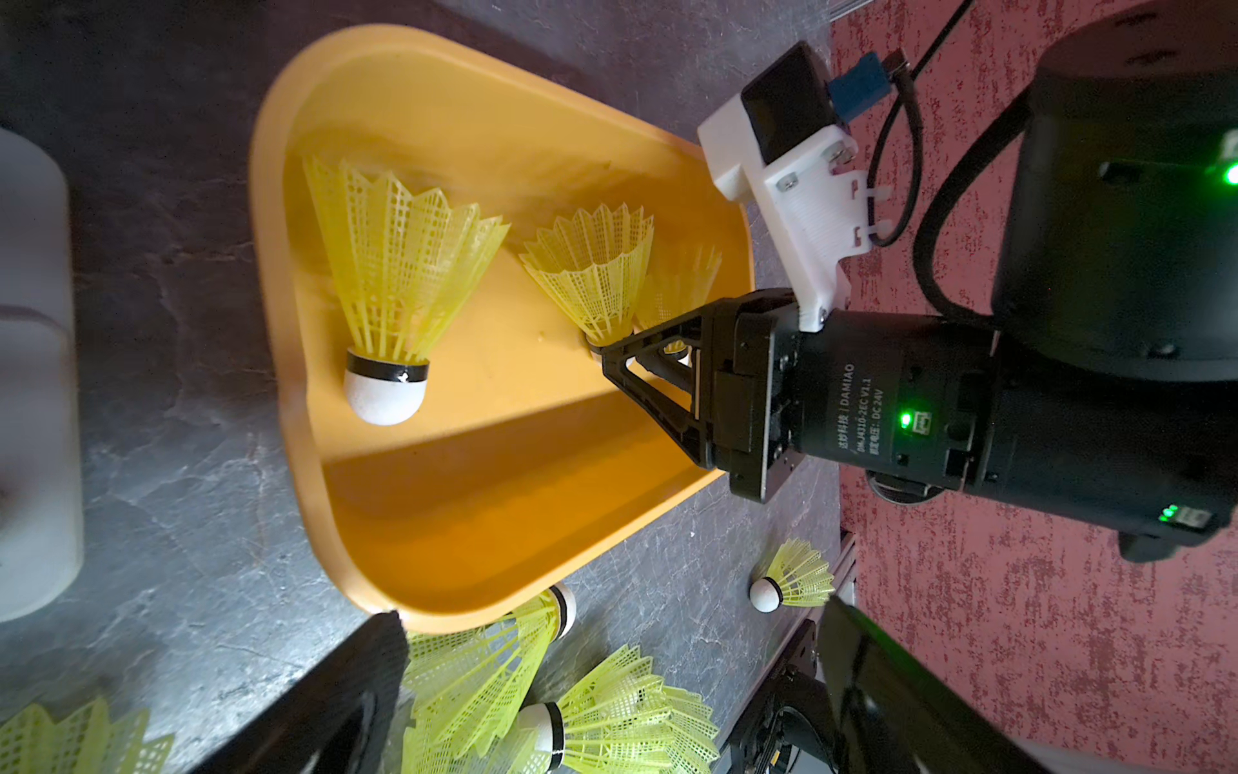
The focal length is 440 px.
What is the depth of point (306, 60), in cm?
9.9
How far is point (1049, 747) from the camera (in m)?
0.57
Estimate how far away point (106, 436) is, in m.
0.12
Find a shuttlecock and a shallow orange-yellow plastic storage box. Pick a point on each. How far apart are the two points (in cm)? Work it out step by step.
Shuttlecock: pixel (797, 582), depth ≈ 42.2 cm
Shallow orange-yellow plastic storage box: pixel (458, 506), depth ≈ 19.3 cm
Gap in the image plane ≈ 27.9 cm
Depth gap = 42.2 - 19.3 = 22.9 cm
Straight-line distance = √(gap in the image plane² + depth gap²) = √(27.9² + 22.9²) = 36.1 cm
